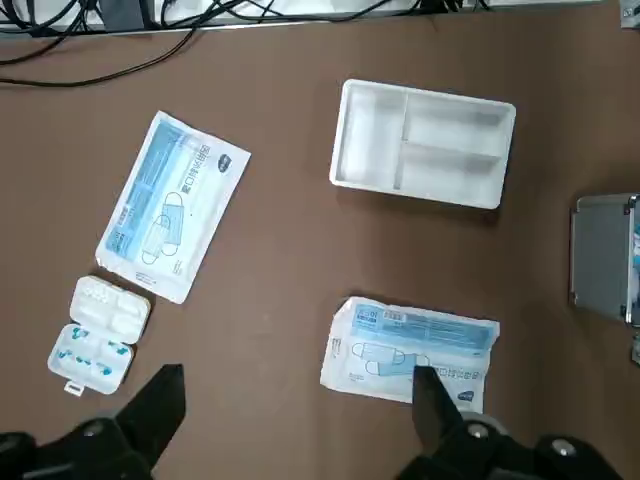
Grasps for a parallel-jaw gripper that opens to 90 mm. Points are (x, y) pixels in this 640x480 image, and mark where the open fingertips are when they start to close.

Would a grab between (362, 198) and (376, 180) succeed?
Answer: Yes

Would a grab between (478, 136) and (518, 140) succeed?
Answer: Yes

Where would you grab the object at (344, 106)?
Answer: [[429, 83], [431, 124]]

